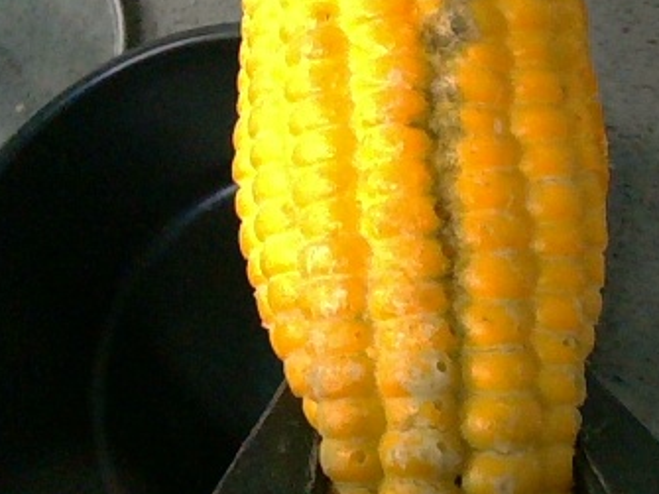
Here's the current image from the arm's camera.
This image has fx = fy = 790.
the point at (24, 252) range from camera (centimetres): 25
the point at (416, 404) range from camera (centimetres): 7
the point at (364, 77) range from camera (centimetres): 8
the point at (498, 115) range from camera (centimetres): 8
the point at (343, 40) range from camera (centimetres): 8
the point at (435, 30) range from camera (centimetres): 8
